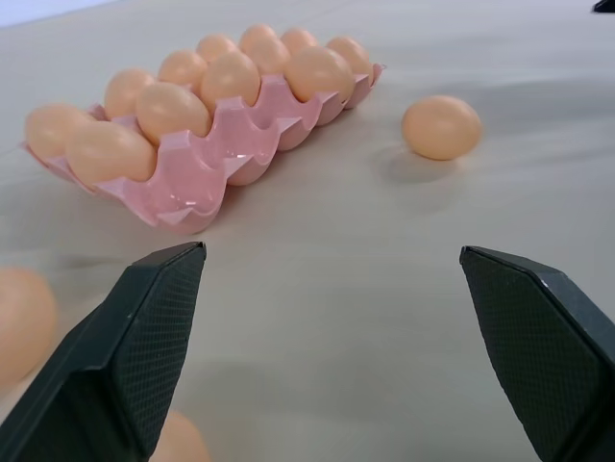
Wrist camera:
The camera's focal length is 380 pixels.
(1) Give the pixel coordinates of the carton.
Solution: (191, 178)
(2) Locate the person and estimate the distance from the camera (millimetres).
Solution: This image doesn't seem to have a person in it.
